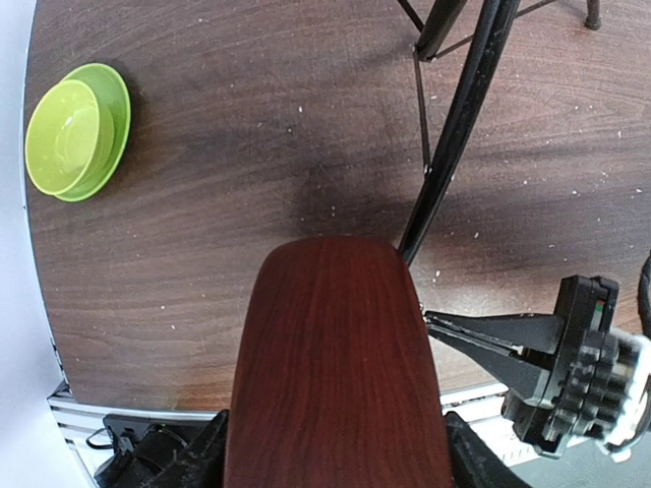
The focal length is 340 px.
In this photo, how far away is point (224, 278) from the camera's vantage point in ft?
1.020

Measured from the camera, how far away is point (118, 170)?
0.301 meters

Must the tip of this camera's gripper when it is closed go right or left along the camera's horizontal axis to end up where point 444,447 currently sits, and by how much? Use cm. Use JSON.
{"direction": "right", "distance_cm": 2.4}

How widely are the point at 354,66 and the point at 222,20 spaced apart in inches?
5.71

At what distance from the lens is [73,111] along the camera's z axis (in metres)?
0.272

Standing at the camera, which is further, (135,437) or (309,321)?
(135,437)

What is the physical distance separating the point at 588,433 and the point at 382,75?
0.300 m

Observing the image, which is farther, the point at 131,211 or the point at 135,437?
the point at 135,437

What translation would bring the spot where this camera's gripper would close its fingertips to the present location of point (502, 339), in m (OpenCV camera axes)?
(0.087, -0.009, 0.067)

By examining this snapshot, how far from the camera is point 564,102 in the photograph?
0.272 meters

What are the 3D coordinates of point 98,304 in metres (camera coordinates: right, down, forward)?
(-0.267, 0.057, 0.322)

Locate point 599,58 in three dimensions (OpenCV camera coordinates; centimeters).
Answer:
(29.8, -22.0, 26.1)

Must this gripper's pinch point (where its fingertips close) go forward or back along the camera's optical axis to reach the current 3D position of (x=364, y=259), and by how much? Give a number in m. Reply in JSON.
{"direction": "forward", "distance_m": 0.034}

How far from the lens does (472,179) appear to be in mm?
289

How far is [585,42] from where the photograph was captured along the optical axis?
259 mm

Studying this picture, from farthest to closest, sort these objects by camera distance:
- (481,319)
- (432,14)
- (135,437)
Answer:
(135,437), (432,14), (481,319)

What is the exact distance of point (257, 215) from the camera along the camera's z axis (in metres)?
0.302

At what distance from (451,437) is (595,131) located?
1.180 feet

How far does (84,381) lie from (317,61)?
0.461 metres

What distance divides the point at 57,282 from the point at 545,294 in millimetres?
550

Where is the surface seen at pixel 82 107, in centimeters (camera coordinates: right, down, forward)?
(-26.8, -15.7, 27.4)

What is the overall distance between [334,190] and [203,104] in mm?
152

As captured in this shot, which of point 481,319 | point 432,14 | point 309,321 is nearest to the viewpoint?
point 309,321

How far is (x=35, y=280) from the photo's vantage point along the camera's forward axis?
325 millimetres

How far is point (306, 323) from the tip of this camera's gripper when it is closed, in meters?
0.034

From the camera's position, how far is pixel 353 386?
8.2 cm

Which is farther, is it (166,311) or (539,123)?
(166,311)
